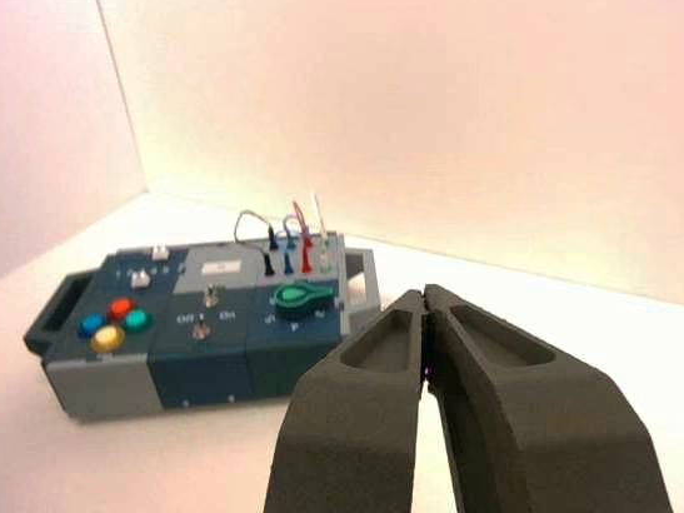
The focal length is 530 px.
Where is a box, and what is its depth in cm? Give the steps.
Position in the image: (196, 368)
Opposite edges: (27, 345), (376, 298)
Span in pixels = sqrt((376 - 27)^2 + (345 - 298)^2) = 352 px
Real span ≈ 38.6 cm
Distance = focal length * real span / span in pixels = 530 * 38.6 / 352 = 58.1 cm
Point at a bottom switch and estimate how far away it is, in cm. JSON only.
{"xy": [201, 329], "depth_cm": 57.8}
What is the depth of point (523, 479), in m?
0.070
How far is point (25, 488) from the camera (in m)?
0.515
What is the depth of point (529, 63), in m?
0.663
